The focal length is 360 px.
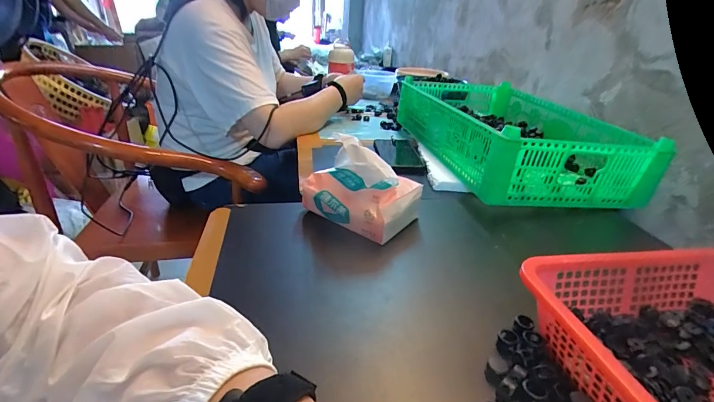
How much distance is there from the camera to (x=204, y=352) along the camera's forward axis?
214mm

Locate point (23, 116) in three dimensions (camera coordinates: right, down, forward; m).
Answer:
(-0.613, -0.155, 0.658)

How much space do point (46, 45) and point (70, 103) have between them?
0.33 metres

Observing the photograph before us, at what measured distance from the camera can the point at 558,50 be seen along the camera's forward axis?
83.4 cm

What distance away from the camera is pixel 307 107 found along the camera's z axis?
796 mm

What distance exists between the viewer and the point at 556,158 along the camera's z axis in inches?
19.84

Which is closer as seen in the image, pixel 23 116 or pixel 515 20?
pixel 23 116

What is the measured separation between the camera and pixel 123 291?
249 millimetres

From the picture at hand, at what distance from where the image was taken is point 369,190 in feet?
1.44

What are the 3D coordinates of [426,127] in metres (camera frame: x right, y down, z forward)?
(0.145, -0.152, 0.745)

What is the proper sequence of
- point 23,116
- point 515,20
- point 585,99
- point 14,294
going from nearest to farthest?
point 14,294
point 23,116
point 585,99
point 515,20

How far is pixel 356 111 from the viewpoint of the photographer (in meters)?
1.02

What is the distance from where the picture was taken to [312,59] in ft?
5.50

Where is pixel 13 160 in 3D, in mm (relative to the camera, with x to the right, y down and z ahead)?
(-1221, -143, 1270)

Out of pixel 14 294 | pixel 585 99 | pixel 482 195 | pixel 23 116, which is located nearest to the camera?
pixel 14 294

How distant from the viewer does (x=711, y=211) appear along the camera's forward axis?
1.720 feet

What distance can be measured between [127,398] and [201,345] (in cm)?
4.3

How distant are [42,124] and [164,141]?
23.6cm

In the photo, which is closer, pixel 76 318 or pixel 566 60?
pixel 76 318

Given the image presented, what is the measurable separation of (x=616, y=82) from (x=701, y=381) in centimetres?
58.5

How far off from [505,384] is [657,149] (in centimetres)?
47.7

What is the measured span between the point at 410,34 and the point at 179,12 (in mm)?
1520
